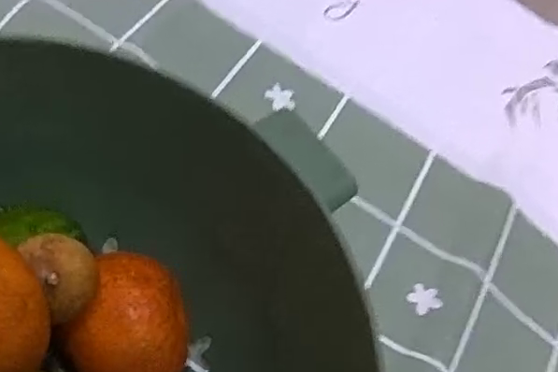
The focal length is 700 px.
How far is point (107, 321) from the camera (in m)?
0.190
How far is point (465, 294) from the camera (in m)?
0.273
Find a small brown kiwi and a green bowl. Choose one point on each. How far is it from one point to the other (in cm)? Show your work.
Small brown kiwi: at (59, 259), depth: about 18.0 cm
Green bowl: at (152, 166), depth: about 20.8 cm
Offset across the image: about 3.5 cm
Depth offset = 20.8 - 18.0 = 2.8 cm
Distance = sqrt(offset across the image^2 + depth offset^2) = sqrt(3.5^2 + 2.8^2) = 4.5 cm
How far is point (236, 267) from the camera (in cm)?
20.8
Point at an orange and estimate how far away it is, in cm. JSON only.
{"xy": [126, 344], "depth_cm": 19.1}
